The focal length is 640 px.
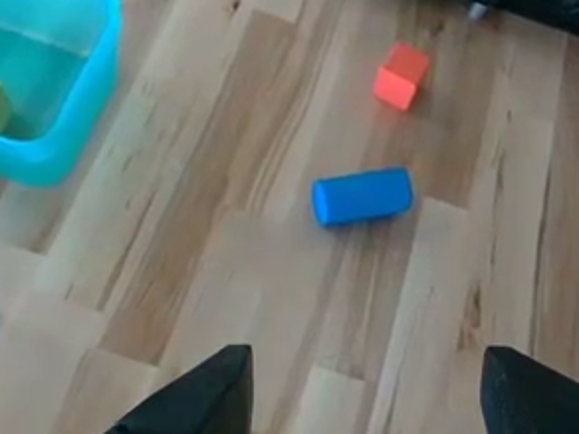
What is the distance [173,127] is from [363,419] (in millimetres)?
234

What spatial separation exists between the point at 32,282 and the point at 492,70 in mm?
374

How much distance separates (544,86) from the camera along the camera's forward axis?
51.5 cm

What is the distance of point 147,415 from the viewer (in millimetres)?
77

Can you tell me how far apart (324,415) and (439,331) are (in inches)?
3.71

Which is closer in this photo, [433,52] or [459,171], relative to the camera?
[459,171]

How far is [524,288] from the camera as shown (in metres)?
0.432

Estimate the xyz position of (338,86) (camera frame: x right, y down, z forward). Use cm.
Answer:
(3.7, -9.7, 48.8)

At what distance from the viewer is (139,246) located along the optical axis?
0.413m

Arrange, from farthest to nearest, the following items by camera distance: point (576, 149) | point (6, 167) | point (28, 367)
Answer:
point (576, 149)
point (6, 167)
point (28, 367)

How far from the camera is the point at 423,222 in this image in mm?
445

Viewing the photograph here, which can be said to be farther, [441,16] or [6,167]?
[441,16]

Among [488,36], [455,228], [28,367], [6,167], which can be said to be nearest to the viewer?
[28,367]

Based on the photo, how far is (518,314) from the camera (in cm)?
42.3

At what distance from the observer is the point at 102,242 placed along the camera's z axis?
16.18 inches

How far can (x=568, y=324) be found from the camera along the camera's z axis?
42.4cm

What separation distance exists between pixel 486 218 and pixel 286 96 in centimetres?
17.0

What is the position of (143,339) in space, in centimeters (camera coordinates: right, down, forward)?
(-8.7, 7.4, 38.6)

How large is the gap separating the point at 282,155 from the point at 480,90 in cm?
17.2

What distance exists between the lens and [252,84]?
480 mm

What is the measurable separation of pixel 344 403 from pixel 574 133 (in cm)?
28.4

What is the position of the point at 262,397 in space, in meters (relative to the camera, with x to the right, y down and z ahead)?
(-0.016, 0.108, 0.379)

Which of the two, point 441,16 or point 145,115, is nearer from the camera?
point 145,115
